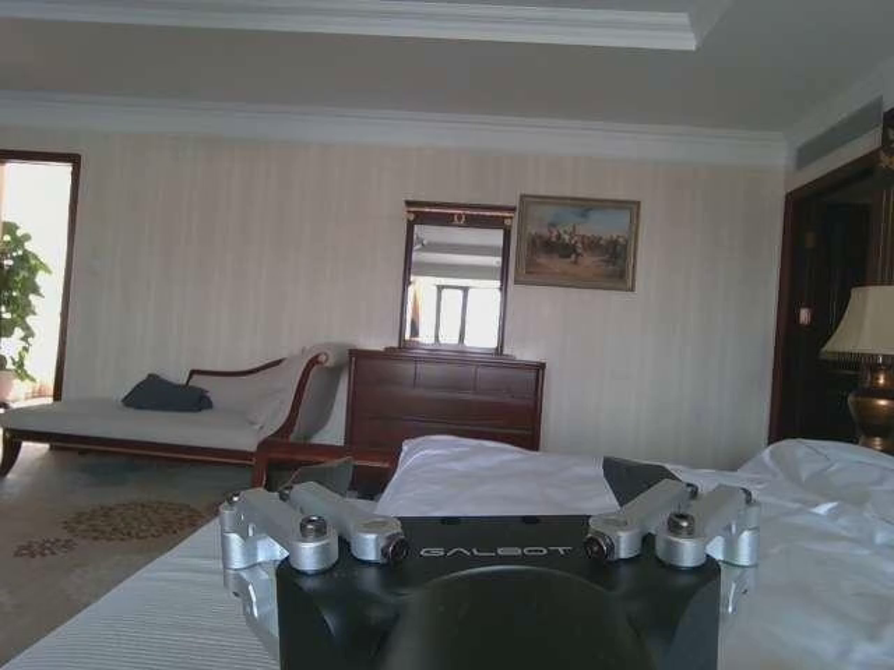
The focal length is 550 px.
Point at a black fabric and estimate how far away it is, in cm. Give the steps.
Position in the image: (157, 394)
Edges: (131, 391), (207, 395)
Apparent size = √((207 - 131)² + (395 - 391)²) = 76 px
True size ≈ 45.6 cm
Distance from the camera = focal length × true size / apparent size = 550 × 45.6 / 76 = 330.0 cm
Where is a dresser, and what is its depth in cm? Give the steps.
Position in the image: (408, 394)
Edges: (348, 397), (541, 408)
Apparent size = √((541 - 348)² + (408 - 397)²) = 193 px
True size ≈ 114.1 cm
Distance from the camera = focal length × true size / apparent size = 550 × 114.1 / 193 = 325.2 cm
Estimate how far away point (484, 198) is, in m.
3.75
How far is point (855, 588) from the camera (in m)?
0.81
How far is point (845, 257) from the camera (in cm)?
337.3
